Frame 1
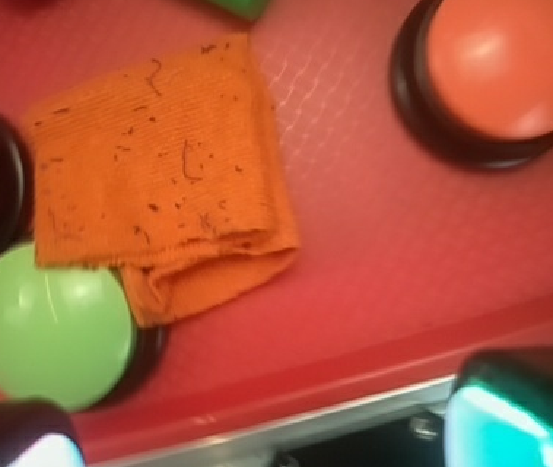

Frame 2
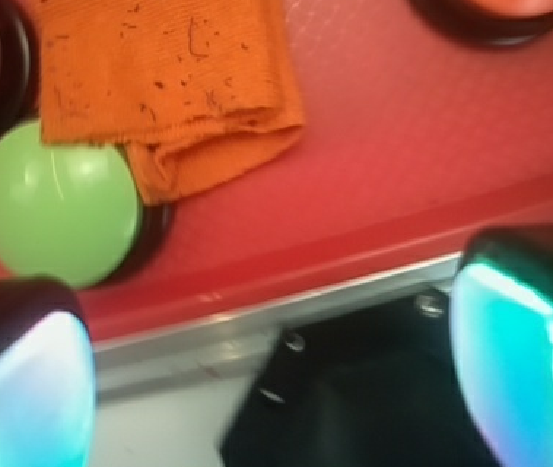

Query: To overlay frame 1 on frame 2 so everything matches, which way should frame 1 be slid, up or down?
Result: up
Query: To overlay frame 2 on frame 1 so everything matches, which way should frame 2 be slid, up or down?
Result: down
